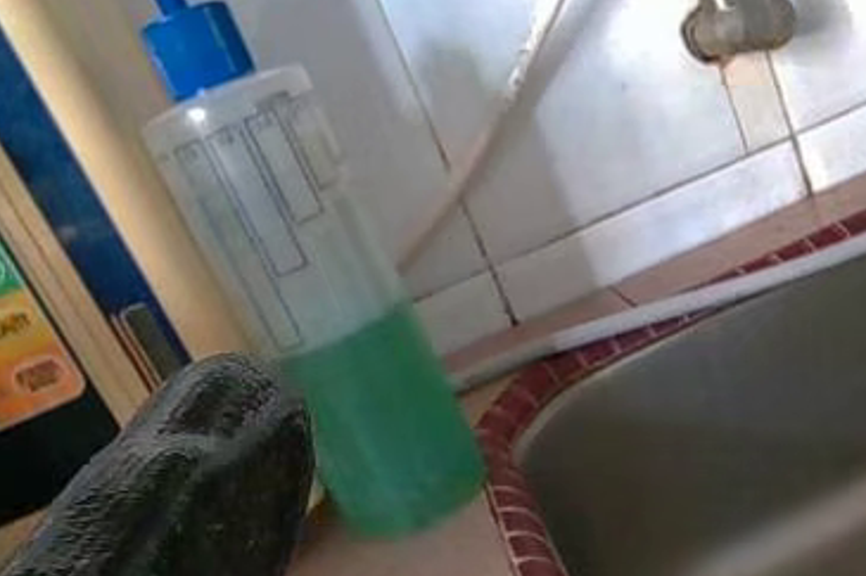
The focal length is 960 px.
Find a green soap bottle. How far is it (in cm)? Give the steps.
Location: (247, 155)
Edges: (225, 289), (363, 220)
Apparent size = √((363 − 225)² + (289 − 220)²) = 154 px
Physical size ≈ 5.4 cm
Depth = focal length × physical size ÷ apparent size = 960 × 5.4 ÷ 154 = 33.7 cm
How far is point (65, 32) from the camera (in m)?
0.314
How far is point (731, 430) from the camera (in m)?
0.502
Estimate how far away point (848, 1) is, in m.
0.552
